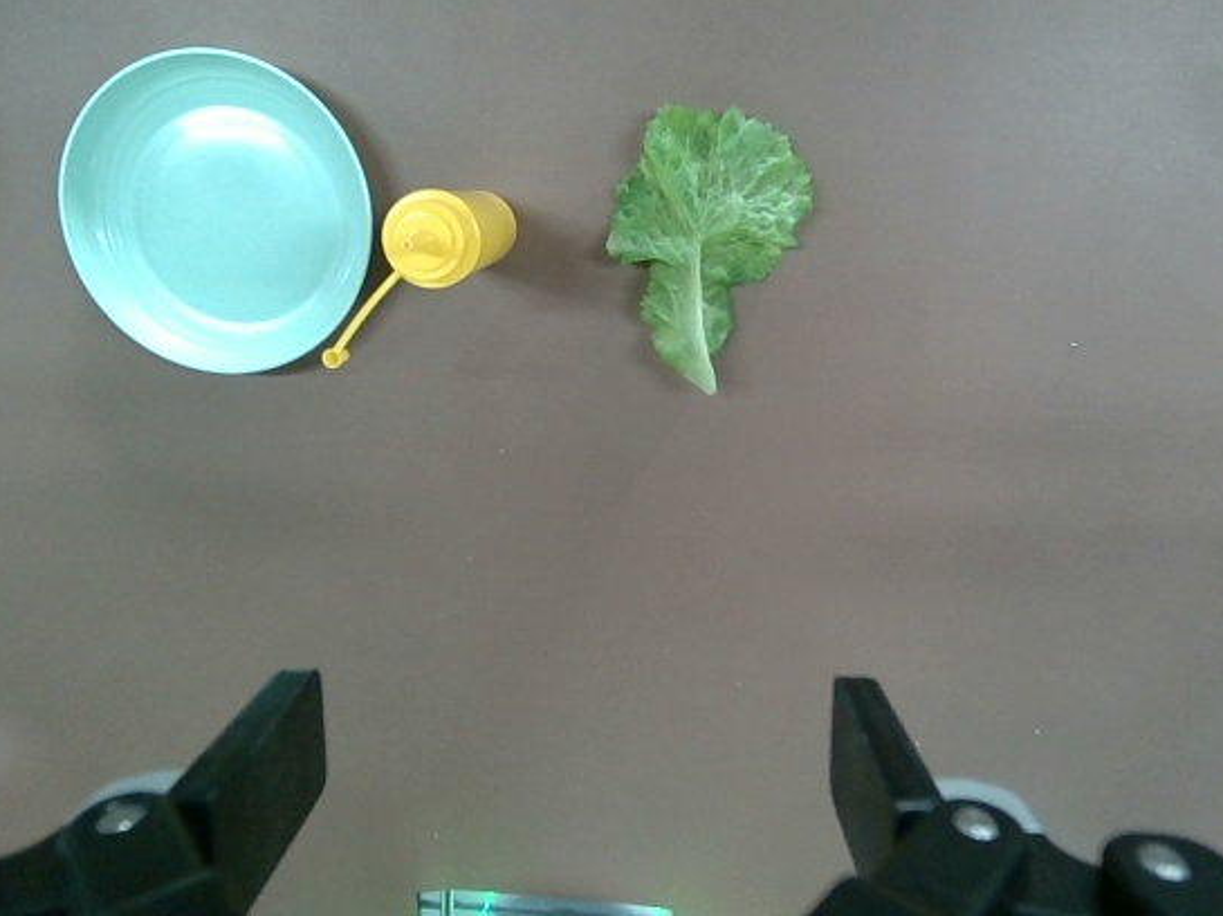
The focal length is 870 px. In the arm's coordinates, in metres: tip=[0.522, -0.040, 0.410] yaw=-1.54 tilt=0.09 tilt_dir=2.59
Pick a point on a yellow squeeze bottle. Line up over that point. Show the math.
Yellow squeeze bottle: pixel (447, 236)
Where the gripper would land: (650, 351)
Error right in the picture ≈ -0.090 m
Error up in the picture ≈ 0.080 m
Picture right, in the arm's axes = (cos(yaw), sin(yaw)) = (cos(-1.54), sin(-1.54)) = (0.031, -1.000)
Picture up, in the arm's axes = (-sin(yaw), cos(yaw)) = (1.000, 0.031)
Move = error right × picture right + error up × picture up = -0.090 × (0.031, -1.000) + 0.080 × (1.000, 0.031) = (0.077, 0.092) m
New position = tip + move = (0.522, -0.040) + (0.077, 0.092) = (0.599, 0.052) m
Distance to move = √(0.077² + 0.092²) = 0.120 m
Lined up before moving (within 0.02 m)? 0.120 ≥ 0.02, so no
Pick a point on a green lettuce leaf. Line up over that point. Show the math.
Green lettuce leaf: pixel (707, 223)
Where the gripper would land: (650, 351)
Error right in the picture ≈ 0.037 m
Error up in the picture ≈ 0.083 m
Picture right, in the arm's axes = (cos(yaw), sin(yaw)) = (cos(-1.54), sin(-1.54)) = (0.031, -1.000)
Picture up, in the arm's axes = (-sin(yaw), cos(yaw)) = (1.000, 0.031)
Move = error right × picture right + error up × picture up = 0.037 × (0.031, -1.000) + 0.083 × (1.000, 0.031) = (0.084, -0.034) m
New position = tip + move = (0.522, -0.040) + (0.084, -0.034) = (0.606, -0.074) m
Distance to move = √(0.084² + (-0.034)²) = 0.091 m
Lined up before moving (within 0.02 m)? 0.091 ≥ 0.02, so no
